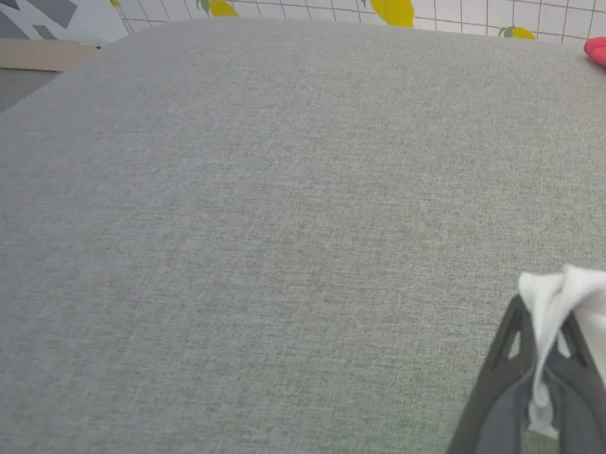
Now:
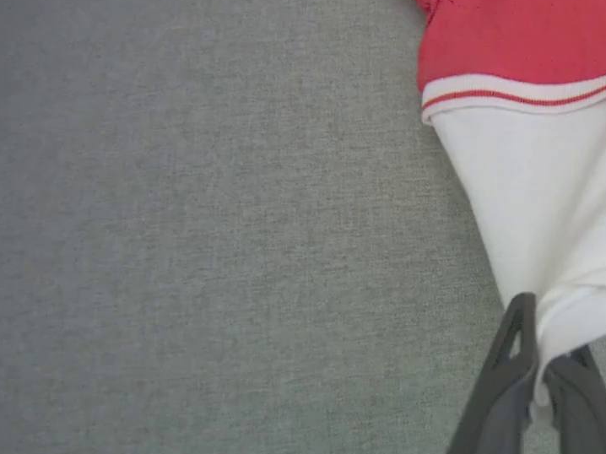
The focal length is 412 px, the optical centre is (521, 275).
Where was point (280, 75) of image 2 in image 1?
[286, 219]
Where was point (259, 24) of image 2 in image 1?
[286, 172]
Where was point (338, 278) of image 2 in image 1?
[255, 452]
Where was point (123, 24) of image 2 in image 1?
[168, 153]
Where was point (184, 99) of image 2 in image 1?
[186, 227]
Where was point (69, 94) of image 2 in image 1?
[88, 204]
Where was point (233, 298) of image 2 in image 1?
[129, 453]
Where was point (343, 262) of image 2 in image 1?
[268, 433]
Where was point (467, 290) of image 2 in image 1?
out of view
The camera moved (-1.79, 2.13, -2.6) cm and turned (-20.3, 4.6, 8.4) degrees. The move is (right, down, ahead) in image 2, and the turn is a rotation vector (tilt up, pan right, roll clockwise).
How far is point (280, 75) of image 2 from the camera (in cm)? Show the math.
Match in image 1: (286, 219)
Lens distortion: small
With the camera's turn undone = (286, 219) rotated by (20.3, -4.6, -8.4) degrees = (192, 94)
Parallax in x = 192 - 280 = -88 px
Pixels from centre = 192 - 521 = -329 px
Depth = (focal length * move right - pixels from centre * move ahead) / parallax = (412 * (-1.79) - (-329) * (-2.6)) / (-88) = (-737.48 - 855.4) / (-88) = -1592.88 / (-88) = 18.1 cm
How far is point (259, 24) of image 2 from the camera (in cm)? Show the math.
Match in image 1: (286, 172)
Lens distortion: too large to triangulate
Depth by eye ~ 19.2 cm
